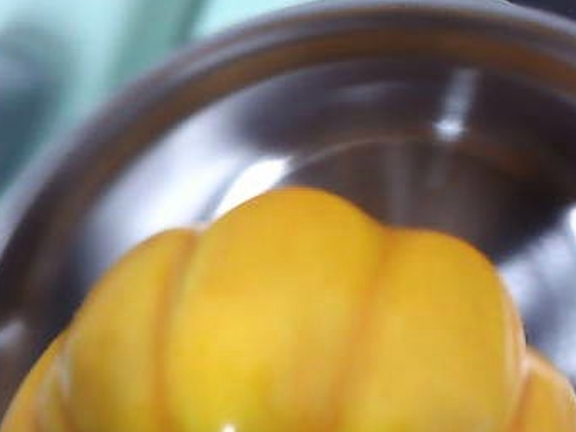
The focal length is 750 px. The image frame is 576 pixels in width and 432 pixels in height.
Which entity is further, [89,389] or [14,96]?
[14,96]

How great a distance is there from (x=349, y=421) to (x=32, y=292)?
0.320 ft

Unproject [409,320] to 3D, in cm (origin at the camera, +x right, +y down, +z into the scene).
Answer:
(1.5, 1.3, 9.1)

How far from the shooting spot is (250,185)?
173mm

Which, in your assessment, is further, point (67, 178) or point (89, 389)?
point (67, 178)

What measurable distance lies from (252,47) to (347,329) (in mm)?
88

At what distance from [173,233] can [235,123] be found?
0.066 m

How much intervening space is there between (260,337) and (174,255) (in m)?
0.021

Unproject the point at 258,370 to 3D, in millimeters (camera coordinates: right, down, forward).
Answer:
(-3, 18, 85)

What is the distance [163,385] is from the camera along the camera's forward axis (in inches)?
3.45

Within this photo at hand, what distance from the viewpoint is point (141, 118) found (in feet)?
0.535

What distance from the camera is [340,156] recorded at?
0.176 metres

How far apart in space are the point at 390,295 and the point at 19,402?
0.051 m

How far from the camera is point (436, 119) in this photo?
171mm

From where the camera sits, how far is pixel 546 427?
0.094 m

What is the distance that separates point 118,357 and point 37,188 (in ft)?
0.265

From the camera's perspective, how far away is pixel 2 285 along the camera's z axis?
156 millimetres

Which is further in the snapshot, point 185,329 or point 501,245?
point 501,245

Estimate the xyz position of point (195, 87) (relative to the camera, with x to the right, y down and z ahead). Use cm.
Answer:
(-2.0, -2.7, 16.3)

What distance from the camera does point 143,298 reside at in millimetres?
96

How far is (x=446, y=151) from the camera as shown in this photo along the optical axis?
175mm
